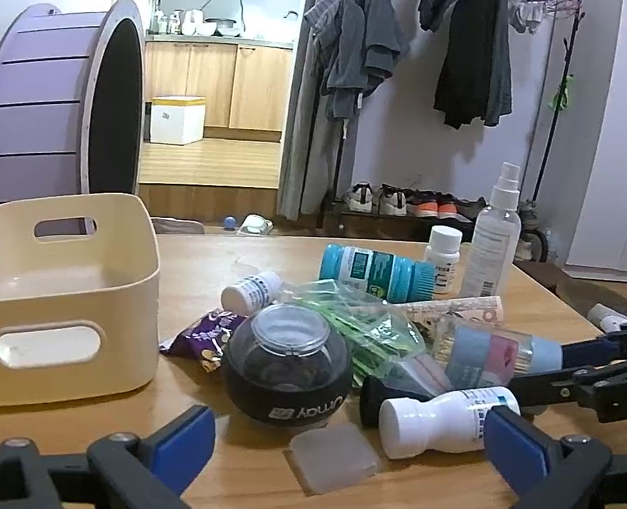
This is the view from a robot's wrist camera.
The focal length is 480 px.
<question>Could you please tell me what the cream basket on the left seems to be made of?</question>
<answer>Plastic</answer>
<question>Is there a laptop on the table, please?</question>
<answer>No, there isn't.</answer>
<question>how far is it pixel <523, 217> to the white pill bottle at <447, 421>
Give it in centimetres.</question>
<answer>213</answer>
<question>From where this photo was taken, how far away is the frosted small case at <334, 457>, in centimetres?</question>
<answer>22</answer>
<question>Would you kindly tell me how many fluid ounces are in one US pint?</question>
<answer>There are 16 US fluid ounces in one US pint.</answer>
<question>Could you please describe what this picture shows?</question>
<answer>A cluttered table holds a cream basket, several bottles, a dark round jar and some plastic packets, with dark gripper fingers in front and clothes and shoes in the background.</answer>
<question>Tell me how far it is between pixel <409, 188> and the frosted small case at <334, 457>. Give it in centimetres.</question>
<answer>210</answer>
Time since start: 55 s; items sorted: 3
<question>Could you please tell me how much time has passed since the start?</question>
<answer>55 s</answer>
